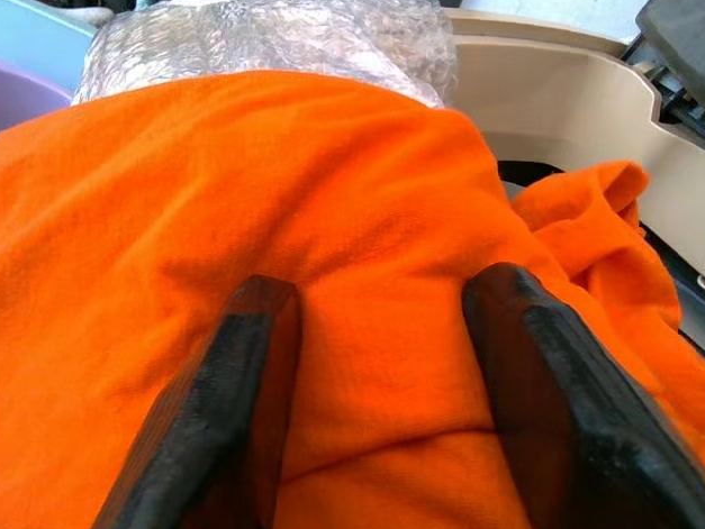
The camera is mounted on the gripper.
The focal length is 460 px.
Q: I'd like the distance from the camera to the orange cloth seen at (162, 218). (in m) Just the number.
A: 0.097
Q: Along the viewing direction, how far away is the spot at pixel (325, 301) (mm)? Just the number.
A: 96
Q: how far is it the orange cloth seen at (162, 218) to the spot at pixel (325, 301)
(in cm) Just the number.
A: 3.9
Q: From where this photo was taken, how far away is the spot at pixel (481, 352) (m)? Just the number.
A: 0.090
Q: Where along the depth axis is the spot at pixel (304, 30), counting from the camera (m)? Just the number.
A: 0.174
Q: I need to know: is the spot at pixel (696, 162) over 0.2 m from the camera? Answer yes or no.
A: Yes.
